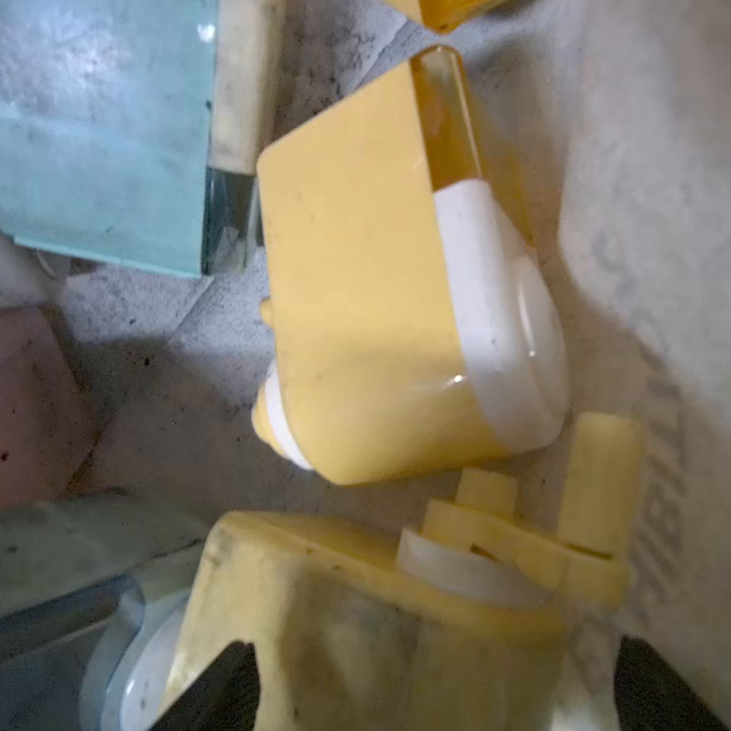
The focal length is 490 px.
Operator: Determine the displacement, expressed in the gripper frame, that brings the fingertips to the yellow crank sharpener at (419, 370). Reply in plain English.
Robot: The three-part move needed to put the fingertips on the yellow crank sharpener at (419, 370) is 0.2 in left, 1.8 in up and 1.2 in forward.
